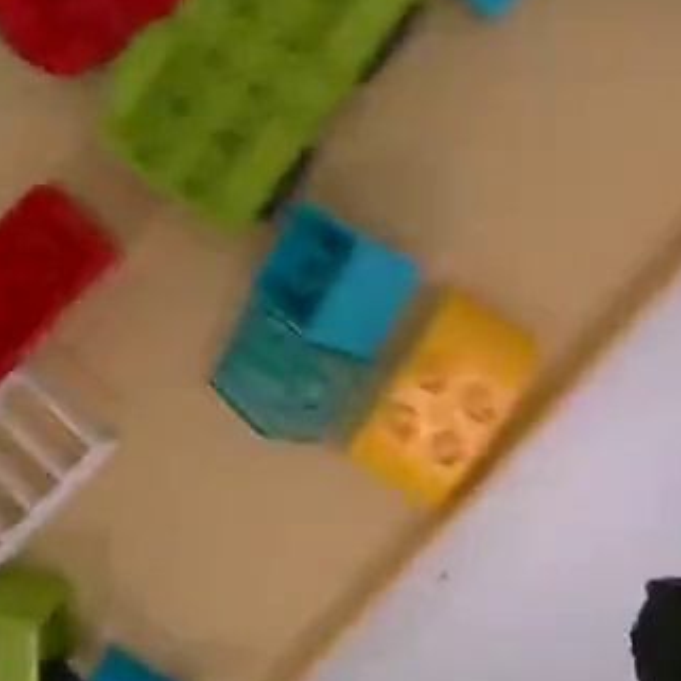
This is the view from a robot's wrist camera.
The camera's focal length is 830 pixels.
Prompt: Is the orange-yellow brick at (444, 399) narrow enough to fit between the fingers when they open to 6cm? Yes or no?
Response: yes

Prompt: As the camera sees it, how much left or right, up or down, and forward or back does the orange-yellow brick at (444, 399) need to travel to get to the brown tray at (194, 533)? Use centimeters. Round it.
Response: left: 7cm; down: 5cm; forward: 4cm

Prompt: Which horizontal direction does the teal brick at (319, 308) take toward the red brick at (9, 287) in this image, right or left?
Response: left

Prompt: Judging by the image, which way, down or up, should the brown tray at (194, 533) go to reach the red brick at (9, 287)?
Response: up

